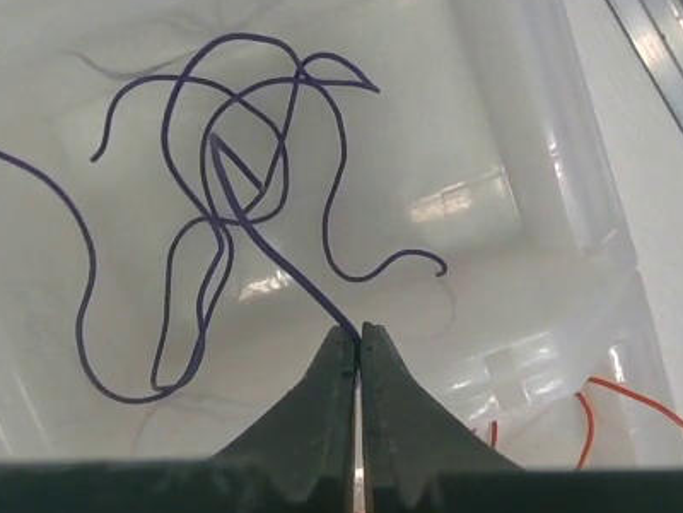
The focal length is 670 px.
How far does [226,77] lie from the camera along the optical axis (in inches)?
8.87

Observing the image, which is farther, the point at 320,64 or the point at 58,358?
the point at 320,64

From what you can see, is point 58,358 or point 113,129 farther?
point 113,129

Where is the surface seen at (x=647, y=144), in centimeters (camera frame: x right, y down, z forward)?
(11.1, -4.0, 23.6)

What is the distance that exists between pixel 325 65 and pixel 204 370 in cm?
11.2

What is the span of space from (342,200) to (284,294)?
0.129ft

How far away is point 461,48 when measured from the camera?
8.75 inches

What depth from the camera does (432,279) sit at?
0.23 metres

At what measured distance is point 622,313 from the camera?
0.20 m

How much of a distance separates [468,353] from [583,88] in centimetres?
9.1

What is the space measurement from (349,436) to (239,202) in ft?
0.51

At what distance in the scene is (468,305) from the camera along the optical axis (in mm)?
207

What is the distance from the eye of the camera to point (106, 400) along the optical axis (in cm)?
20.2

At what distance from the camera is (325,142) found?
22.9 cm

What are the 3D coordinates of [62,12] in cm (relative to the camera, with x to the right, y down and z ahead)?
(-6.7, -5.8, 16.1)

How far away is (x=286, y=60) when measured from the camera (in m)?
0.22
